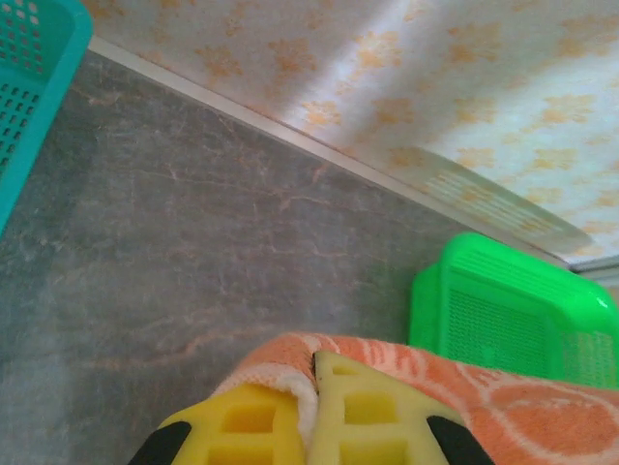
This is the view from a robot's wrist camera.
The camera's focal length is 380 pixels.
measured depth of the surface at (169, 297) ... 398 mm
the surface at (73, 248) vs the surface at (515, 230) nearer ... the surface at (73, 248)
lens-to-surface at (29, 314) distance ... 342 mm
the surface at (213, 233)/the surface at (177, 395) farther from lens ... the surface at (213, 233)
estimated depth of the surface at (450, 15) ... 349 mm
